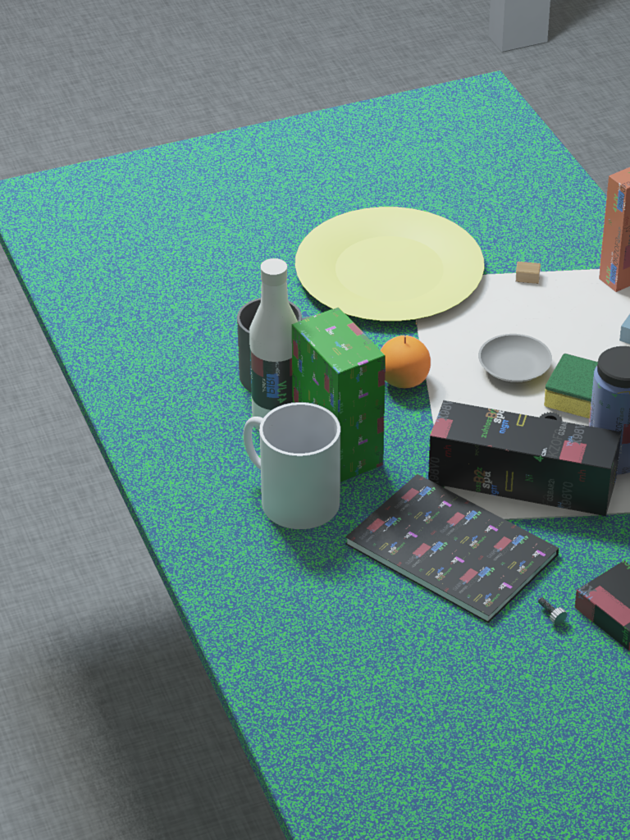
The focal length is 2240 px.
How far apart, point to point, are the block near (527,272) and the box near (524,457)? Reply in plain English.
About 0.42 metres, straight-line.

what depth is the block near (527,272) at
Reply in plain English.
Somewhere near 2.90 metres.

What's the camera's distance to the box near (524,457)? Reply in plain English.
It's roughly 2.55 metres from the lens.

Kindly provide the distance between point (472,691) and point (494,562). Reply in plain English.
approx 0.19 metres

